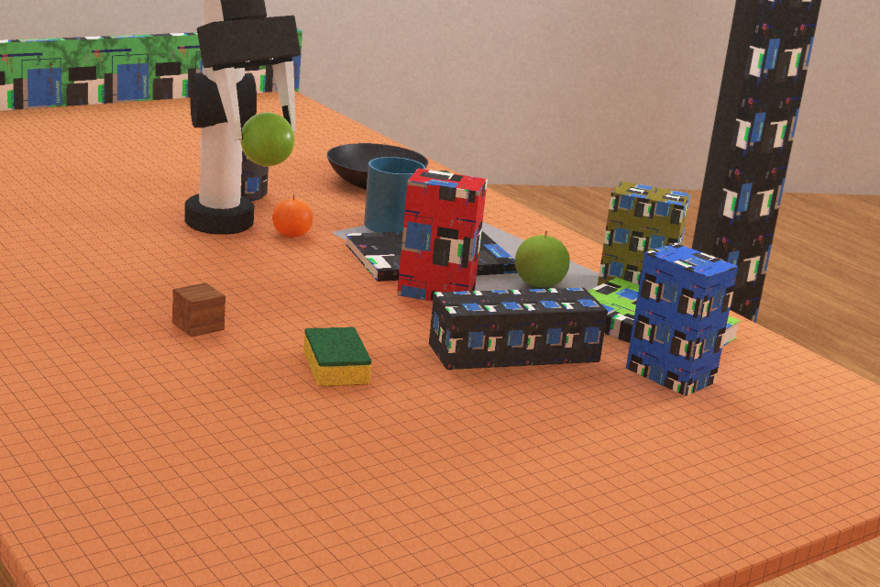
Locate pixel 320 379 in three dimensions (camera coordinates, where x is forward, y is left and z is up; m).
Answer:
(1.561, 0.142, -0.102)

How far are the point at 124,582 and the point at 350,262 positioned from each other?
848mm

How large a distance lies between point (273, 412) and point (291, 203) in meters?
0.577

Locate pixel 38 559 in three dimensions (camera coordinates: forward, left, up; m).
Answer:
(1.194, 0.365, -0.242)

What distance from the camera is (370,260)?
192.3cm

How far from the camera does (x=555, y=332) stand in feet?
5.474

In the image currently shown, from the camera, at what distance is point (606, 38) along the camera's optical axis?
4762mm

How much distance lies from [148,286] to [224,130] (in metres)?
0.299

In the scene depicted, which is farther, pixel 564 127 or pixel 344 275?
pixel 564 127

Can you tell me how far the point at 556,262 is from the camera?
6.202 ft

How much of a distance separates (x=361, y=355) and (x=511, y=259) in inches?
18.41

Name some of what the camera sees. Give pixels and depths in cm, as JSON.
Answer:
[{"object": "mug", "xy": [388, 193], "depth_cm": 205.2}]

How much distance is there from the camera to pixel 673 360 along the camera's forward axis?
1.638m

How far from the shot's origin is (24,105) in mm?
2537

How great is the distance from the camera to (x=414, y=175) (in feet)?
5.932

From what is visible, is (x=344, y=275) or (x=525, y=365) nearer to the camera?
(x=525, y=365)

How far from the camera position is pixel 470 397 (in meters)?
1.578
